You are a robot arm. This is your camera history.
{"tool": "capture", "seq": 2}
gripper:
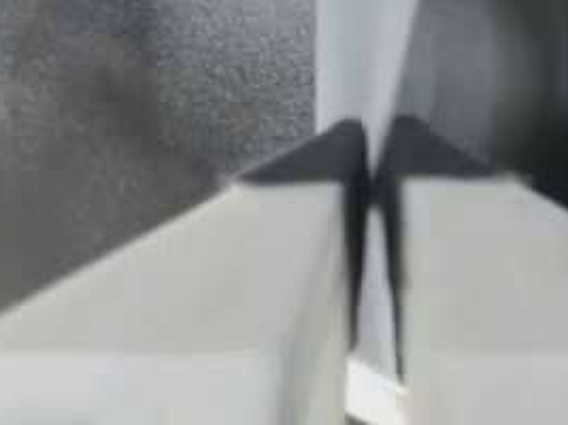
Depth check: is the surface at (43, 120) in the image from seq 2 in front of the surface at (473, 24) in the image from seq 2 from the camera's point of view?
no

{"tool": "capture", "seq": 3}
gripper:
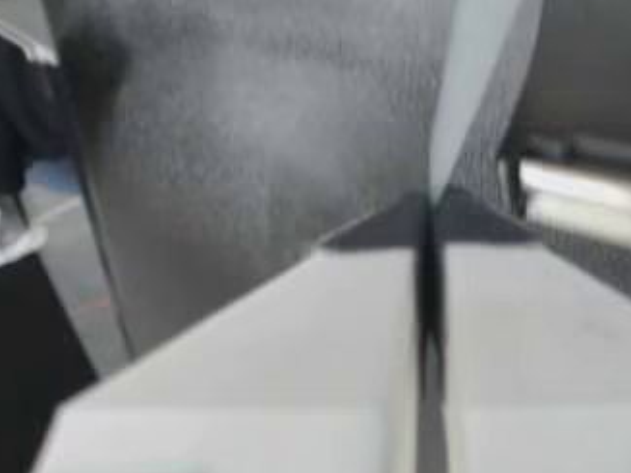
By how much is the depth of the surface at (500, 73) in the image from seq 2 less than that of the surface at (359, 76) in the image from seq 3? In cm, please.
13.9

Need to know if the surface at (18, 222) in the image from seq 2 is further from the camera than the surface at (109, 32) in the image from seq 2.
yes

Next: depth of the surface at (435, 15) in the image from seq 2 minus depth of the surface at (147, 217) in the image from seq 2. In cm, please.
-16.0

